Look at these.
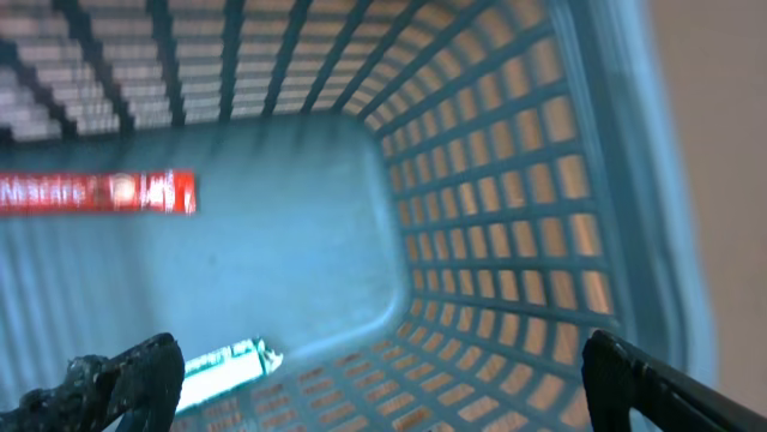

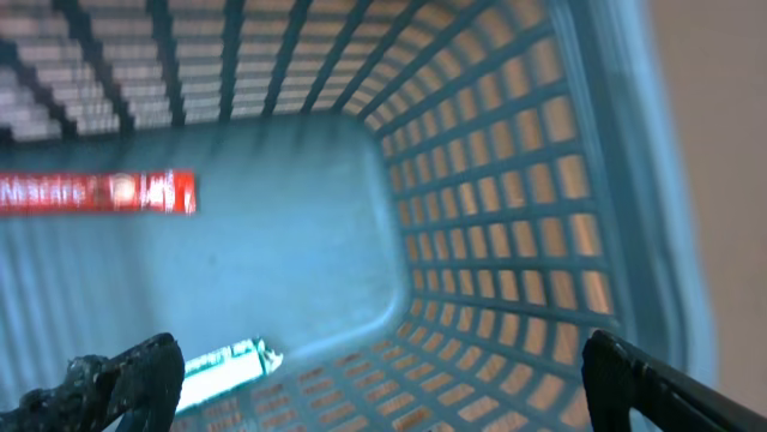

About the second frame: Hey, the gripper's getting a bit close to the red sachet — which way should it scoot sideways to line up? left
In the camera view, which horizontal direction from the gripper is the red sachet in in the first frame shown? left
